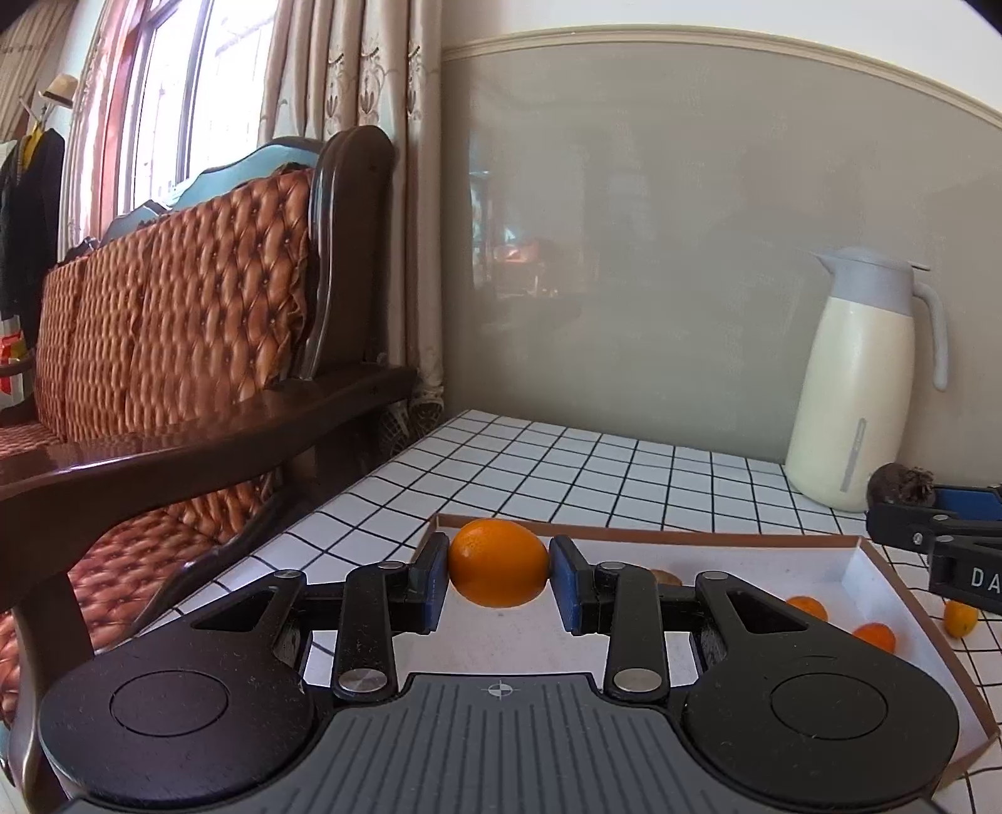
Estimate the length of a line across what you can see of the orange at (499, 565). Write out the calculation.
Real size ~ 2.8 cm
Edge pixels: (499, 520), (499, 608)
Size in pixels = 608 - 520 = 88 px
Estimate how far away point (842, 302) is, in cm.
37.3
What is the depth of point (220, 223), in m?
0.57
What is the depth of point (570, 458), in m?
0.53
